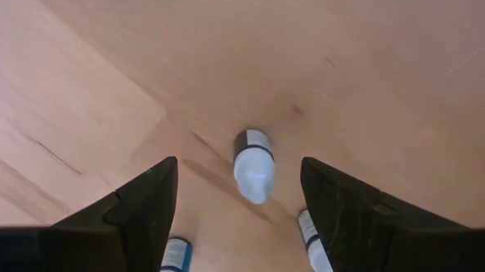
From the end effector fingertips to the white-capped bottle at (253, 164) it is 0.9 centimeters.
